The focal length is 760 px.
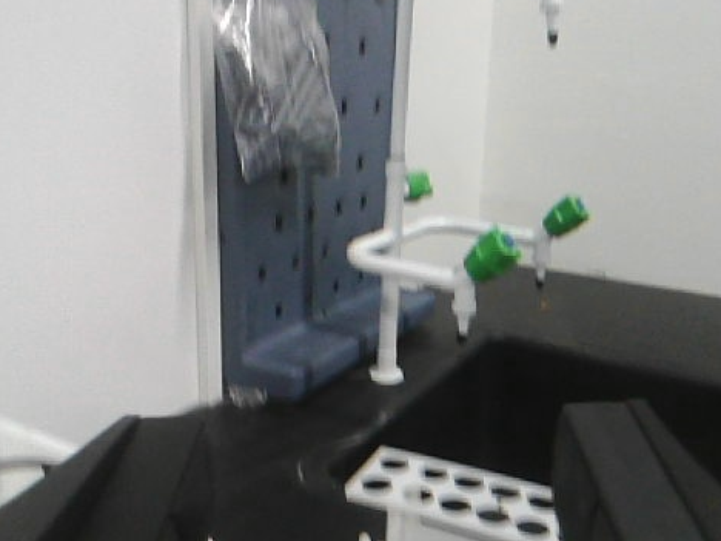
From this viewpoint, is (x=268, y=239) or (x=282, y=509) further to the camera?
(x=268, y=239)

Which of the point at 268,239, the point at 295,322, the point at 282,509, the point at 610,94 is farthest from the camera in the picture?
the point at 610,94

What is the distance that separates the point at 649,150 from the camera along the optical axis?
4.664 ft

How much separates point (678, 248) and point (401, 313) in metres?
0.632

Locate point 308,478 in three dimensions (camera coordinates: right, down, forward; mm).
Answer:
(-51, 207, 759)

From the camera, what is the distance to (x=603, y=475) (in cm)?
10.3

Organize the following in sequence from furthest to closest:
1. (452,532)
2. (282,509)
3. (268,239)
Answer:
1. (268,239)
2. (282,509)
3. (452,532)

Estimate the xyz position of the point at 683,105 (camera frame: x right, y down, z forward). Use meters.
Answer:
(0.591, -0.302, 1.375)

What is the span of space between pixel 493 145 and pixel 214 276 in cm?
86.1

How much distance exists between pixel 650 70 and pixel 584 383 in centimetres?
65.0

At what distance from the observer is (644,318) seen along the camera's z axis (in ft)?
4.158

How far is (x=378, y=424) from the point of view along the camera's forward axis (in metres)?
0.877

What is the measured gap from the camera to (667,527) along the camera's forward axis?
0.091 metres

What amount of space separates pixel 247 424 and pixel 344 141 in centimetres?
42.2

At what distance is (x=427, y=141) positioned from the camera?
1.371 metres

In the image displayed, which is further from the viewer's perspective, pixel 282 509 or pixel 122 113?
pixel 122 113

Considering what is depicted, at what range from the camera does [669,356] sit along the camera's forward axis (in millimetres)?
1095

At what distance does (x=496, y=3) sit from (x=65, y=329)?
44.21 inches

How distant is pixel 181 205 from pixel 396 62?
303 millimetres

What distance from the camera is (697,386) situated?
1.006 metres

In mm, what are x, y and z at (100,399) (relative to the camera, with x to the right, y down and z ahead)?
(-266, 133, 793)

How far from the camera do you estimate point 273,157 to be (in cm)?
81.5

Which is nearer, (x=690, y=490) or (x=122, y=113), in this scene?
(x=690, y=490)
